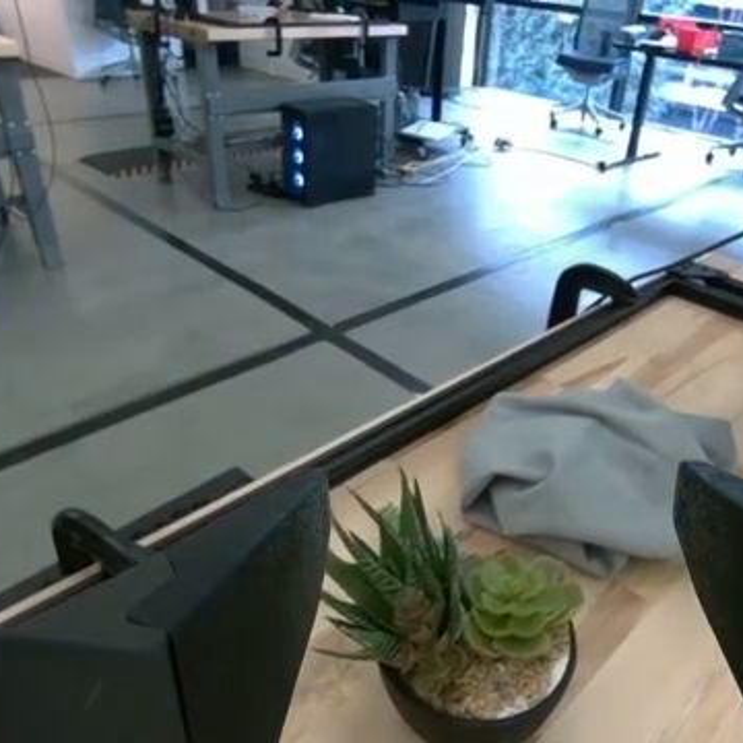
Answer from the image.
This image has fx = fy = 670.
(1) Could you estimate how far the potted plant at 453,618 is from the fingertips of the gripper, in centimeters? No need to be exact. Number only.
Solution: 22
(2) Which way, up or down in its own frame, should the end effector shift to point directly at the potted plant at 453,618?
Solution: down
